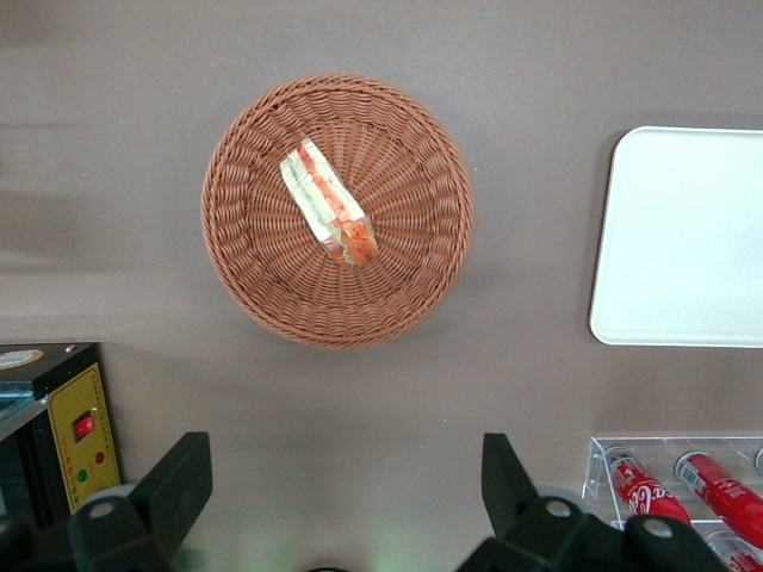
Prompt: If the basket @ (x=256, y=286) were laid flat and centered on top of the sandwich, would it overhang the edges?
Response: yes

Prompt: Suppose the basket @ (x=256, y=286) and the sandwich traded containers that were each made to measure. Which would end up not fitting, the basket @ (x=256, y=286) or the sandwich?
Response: the basket

